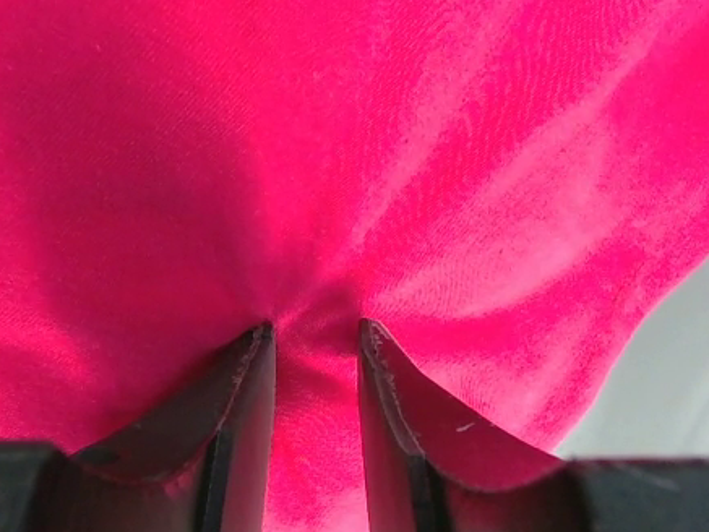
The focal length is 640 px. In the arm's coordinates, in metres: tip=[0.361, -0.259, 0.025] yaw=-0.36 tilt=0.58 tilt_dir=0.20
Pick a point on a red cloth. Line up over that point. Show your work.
Red cloth: at (114, 115)
Going straight down, the gripper lands at: (312, 335)
Offset right in the image ≈ -0.036 m
Offset up in the image ≈ 0.061 m
Image right, in the arm's axes = (cos(yaw), sin(yaw)) = (cos(-0.36), sin(-0.36)) = (0.936, -0.352)
Image up, in the arm's axes = (-sin(yaw), cos(yaw)) = (0.352, 0.936)
Move = offset right × image right + offset up × image up = -0.036 × (0.936, -0.352) + 0.061 × (0.352, 0.936) = (-0.012, 0.070) m
New position = tip + move = (0.361, -0.259) + (-0.012, 0.070) = (0.349, -0.189) m
Distance to move = √((-0.012)² + 0.070²) = 0.071 m
Lined up already (within 0.02 m)? 0.071 ≥ 0.02, so no
